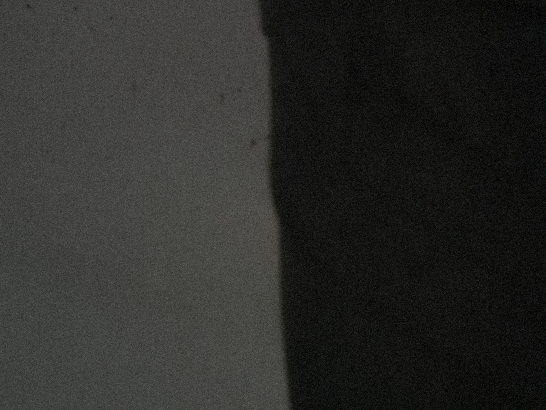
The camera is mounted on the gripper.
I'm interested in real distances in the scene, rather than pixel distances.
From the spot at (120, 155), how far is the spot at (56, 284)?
Approximately 0.036 metres.
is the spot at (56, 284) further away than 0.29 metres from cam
No.
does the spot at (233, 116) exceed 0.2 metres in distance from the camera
No.
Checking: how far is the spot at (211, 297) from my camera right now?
Approximately 0.152 metres.
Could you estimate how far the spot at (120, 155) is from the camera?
Approximately 0.160 metres.
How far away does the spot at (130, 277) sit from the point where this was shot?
Approximately 0.162 metres.
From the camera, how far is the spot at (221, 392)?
Approximately 0.154 metres.
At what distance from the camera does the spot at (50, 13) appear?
Approximately 0.165 metres.
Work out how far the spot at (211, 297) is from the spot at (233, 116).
Approximately 0.042 metres.
